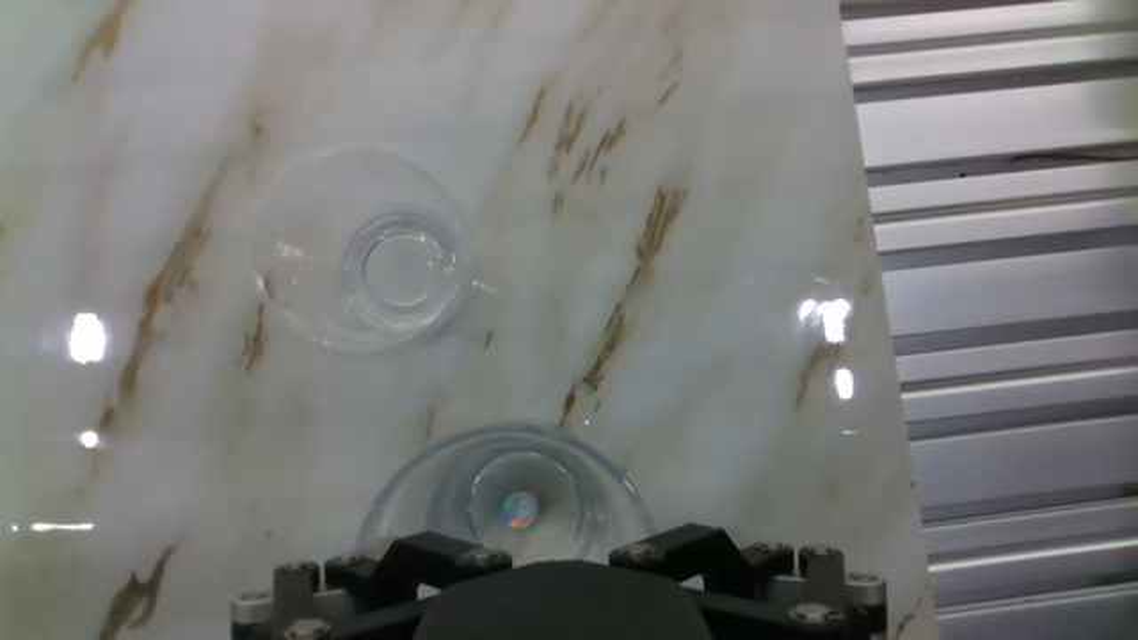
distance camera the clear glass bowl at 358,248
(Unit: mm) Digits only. 363
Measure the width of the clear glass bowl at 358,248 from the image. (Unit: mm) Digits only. 94
